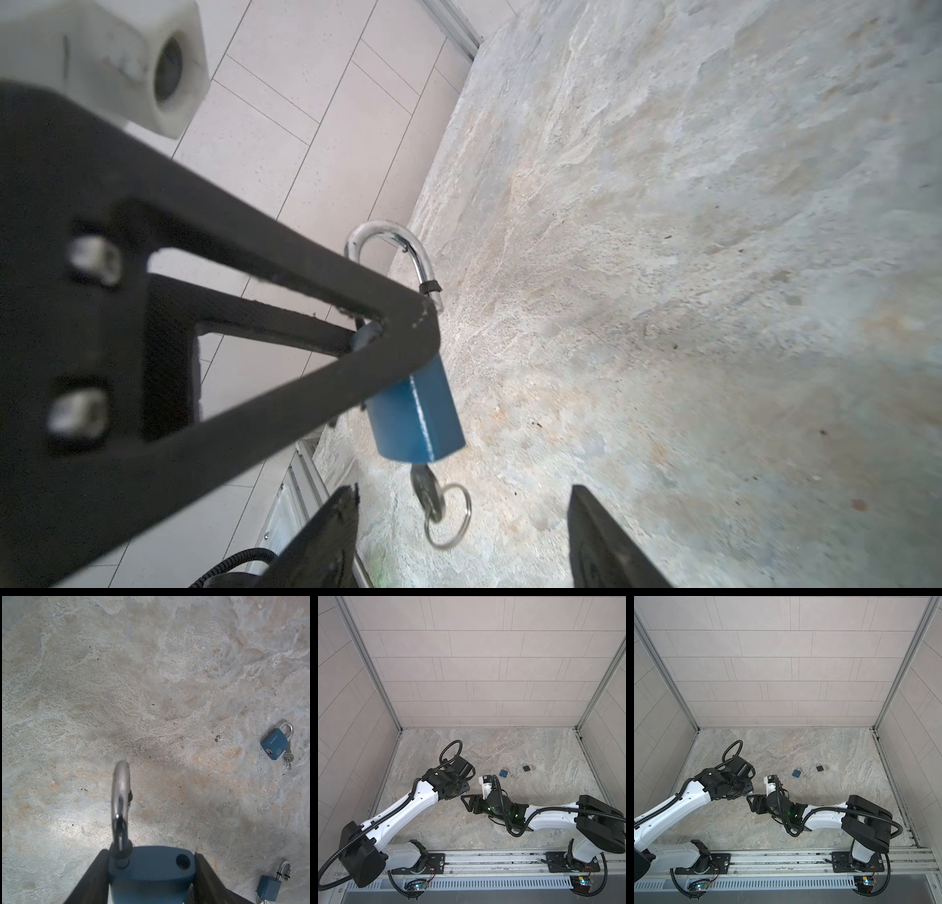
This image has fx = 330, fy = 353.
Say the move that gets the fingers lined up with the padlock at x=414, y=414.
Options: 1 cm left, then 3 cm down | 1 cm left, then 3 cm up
1 cm left, then 3 cm up
